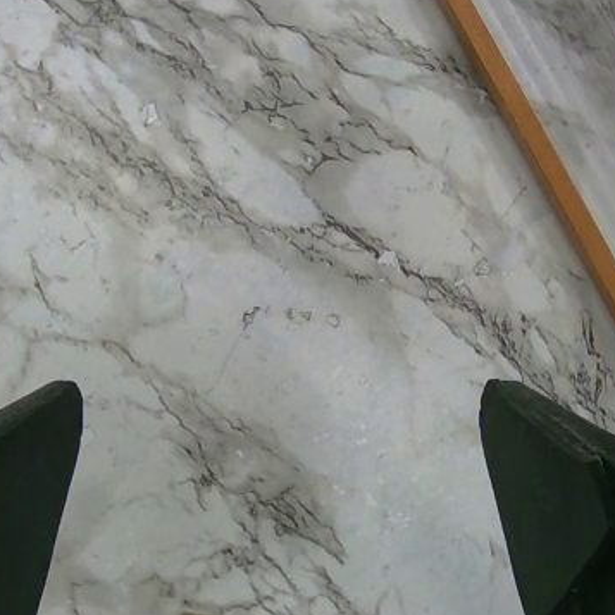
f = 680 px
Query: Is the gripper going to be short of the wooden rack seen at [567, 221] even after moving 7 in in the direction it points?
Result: No
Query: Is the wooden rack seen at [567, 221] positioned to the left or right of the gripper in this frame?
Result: right
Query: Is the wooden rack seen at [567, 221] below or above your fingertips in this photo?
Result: Above
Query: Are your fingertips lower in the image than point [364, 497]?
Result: No
